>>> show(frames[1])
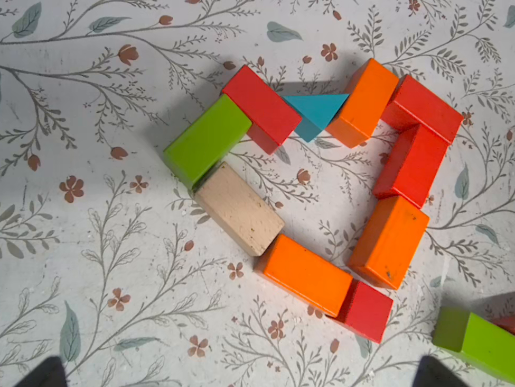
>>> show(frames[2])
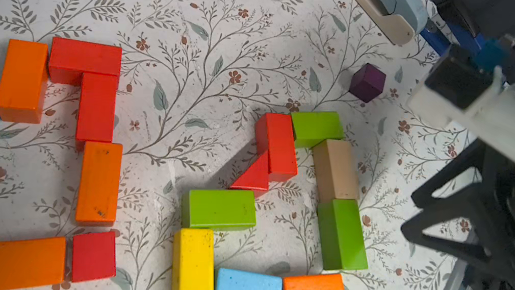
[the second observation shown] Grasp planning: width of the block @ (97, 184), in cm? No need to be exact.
3 cm

